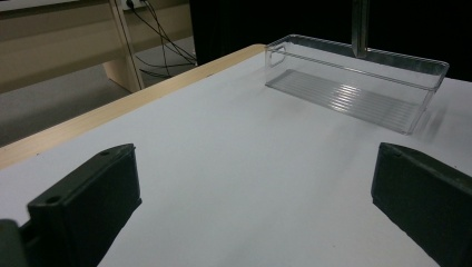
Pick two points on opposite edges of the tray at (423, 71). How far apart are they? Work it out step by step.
Physical size ≈ 25.0 cm
Opposite edges: (265, 64), (431, 99)
Apparent size = √((431 − 265)² + (99 − 64)²) = 170 px
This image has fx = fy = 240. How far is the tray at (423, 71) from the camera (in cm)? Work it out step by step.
Distance from the camera = focal length × physical size / apparent size = 240 × 25.0 / 170 = 35.3 cm
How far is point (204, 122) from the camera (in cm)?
37.4
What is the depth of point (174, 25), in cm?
168.8
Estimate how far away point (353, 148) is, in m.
0.318
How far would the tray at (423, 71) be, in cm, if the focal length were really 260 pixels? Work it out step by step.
Distance from the camera = focal length × physical size / apparent size = 260 × 25.0 / 170 = 38.2 cm
